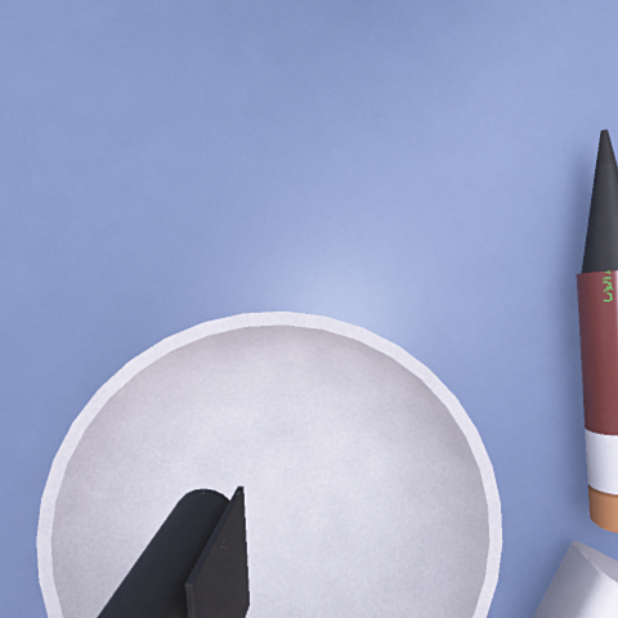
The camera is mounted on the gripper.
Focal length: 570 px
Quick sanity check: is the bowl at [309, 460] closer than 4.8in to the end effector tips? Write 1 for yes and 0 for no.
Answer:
1
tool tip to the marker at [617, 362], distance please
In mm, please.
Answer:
about 78mm
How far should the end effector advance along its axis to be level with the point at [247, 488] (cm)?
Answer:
about 5.9cm
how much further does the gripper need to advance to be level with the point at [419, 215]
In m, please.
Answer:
about 0.082m
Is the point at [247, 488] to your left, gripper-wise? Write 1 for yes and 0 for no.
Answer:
1
